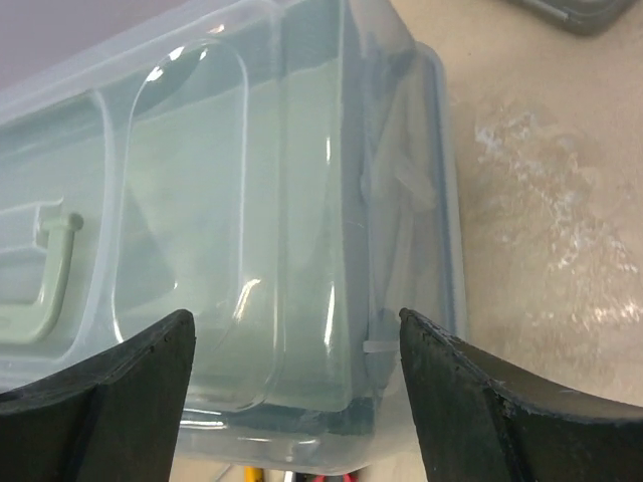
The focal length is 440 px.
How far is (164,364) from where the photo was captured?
0.362 feet

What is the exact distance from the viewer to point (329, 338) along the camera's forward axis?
0.128 metres

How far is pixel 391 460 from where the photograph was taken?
317 mm

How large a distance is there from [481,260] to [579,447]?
27.4cm

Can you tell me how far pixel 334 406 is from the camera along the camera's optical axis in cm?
12.4

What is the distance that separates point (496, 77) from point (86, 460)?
14.07 inches

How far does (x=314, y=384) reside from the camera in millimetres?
127

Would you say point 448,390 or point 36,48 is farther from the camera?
point 36,48

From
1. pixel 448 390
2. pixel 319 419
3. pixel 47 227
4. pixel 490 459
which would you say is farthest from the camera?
pixel 47 227

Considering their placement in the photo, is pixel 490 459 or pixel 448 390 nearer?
pixel 490 459

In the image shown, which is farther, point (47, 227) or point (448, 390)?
point (47, 227)

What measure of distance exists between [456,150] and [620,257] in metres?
0.131

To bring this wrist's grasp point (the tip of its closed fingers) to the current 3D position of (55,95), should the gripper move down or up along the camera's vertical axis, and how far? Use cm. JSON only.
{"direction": "up", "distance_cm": 10.4}

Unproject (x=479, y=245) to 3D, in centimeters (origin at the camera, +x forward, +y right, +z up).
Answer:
(32.0, 11.4, -0.3)

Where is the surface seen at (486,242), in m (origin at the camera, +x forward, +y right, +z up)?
(0.318, 0.118, -0.001)

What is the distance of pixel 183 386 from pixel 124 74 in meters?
0.142

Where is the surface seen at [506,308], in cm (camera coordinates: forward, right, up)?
(30.4, 12.7, -4.7)

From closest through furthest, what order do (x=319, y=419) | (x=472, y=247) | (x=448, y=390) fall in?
(x=448, y=390) → (x=319, y=419) → (x=472, y=247)

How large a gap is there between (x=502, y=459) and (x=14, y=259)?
0.239 meters

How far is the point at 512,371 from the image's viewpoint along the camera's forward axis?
9.4 cm

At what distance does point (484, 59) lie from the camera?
0.345m

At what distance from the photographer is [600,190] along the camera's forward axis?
0.293 m

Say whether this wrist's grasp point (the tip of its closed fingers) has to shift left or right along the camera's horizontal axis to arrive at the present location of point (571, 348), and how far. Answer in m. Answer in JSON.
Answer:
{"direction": "right", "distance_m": 0.168}

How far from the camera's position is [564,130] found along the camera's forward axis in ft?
1.017

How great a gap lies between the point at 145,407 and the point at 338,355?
0.054 m

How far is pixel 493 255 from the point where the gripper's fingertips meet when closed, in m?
0.212

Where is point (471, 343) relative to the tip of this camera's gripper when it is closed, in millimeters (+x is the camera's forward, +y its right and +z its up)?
(161, 113, -44)
